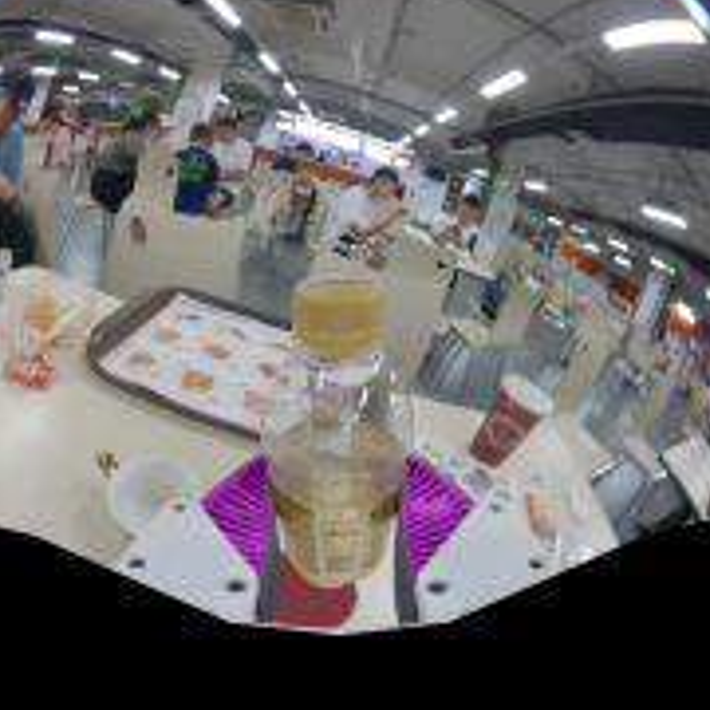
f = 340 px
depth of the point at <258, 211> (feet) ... 7.7
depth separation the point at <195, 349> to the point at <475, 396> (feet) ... 6.2
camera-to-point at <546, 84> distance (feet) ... 9.4
